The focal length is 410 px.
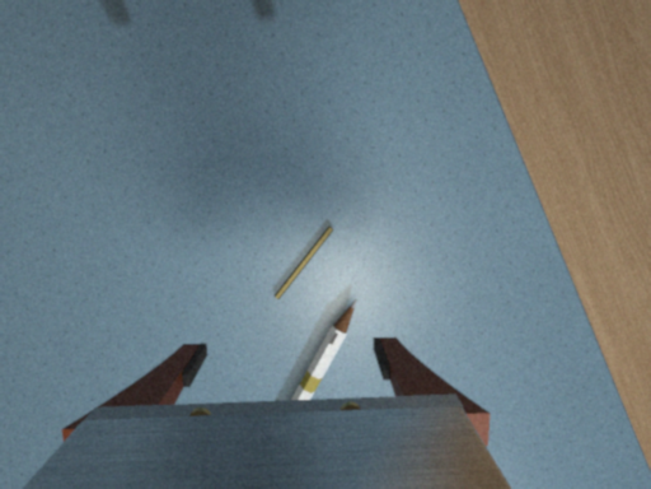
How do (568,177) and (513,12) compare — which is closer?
(513,12)

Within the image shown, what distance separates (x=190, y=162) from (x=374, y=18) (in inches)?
4.99

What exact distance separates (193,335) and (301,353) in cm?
6.6

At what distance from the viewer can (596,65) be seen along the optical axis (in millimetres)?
1122

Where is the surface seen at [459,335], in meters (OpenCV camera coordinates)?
(0.084, 0.057, 0.257)

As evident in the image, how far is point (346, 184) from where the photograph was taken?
0.236 metres

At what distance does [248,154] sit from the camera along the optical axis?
0.756 ft

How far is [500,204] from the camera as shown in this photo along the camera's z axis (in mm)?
242

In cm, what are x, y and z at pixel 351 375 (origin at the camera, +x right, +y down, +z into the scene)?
(1.6, 8.2, 25.8)

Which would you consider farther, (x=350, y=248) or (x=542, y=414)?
(x=542, y=414)

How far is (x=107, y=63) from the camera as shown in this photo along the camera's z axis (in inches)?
8.59

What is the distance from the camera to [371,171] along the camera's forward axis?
0.772 ft

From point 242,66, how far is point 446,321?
0.622 feet

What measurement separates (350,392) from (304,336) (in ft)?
0.157

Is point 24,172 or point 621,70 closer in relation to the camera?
point 24,172

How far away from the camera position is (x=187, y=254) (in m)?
0.239

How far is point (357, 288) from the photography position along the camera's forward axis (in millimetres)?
248
